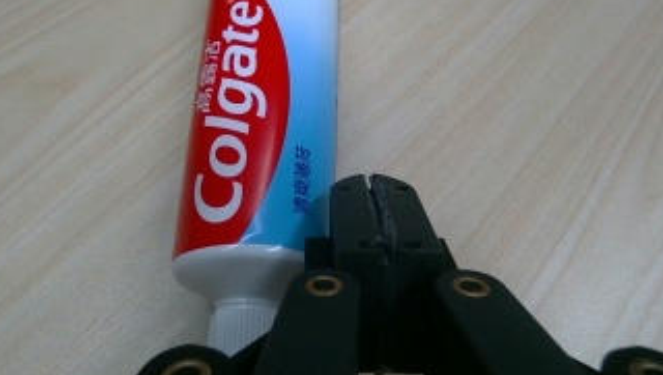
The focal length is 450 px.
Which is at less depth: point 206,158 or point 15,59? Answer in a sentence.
Between point 206,158 and point 15,59, the lens is nearest to point 206,158.
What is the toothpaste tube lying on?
The toothpaste tube is lying on a surface with a wood-grain pattern.
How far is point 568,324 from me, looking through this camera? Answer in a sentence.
The camera sees point 568,324 at a depth of 0.127 m.
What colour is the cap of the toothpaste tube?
The cap is white.
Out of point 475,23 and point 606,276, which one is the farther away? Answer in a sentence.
Of point 475,23 and point 606,276, the one sitting further away is point 475,23.
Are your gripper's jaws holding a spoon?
No, your jaws aren't holding a spoon.
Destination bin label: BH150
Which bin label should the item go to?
The item should go to the bin labelled BH150.
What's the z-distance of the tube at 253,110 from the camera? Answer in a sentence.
The camera sees the tube at 253,110 at a depth of 0.117 m.
